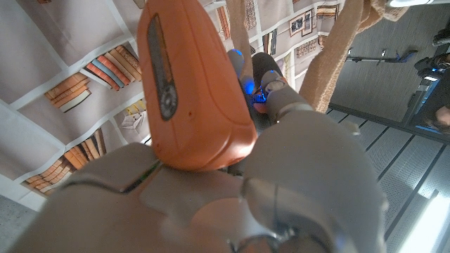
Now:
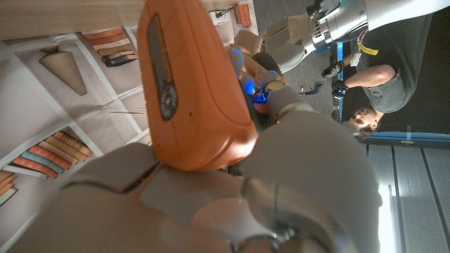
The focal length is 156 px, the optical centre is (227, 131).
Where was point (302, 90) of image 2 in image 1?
[383, 54]
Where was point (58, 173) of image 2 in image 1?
[119, 86]
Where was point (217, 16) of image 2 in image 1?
out of view
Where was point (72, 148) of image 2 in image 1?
[131, 66]
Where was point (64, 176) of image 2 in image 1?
[124, 90]
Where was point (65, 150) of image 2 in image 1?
[125, 66]
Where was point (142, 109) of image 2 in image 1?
hidden
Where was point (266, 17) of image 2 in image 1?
out of view
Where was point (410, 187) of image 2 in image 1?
out of view
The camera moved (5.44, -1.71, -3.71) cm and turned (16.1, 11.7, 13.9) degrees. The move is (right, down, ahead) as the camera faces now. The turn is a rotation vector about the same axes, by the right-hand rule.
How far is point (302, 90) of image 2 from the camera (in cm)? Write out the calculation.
Match in image 1: (383, 54)
Lens distortion: small, but non-square pixels can throw off triangulation
Estimated depth ≈ 196.8 cm
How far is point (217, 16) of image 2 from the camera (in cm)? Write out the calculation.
Match in image 1: out of view, so can't triangulate
Estimated depth ≈ 83.6 cm
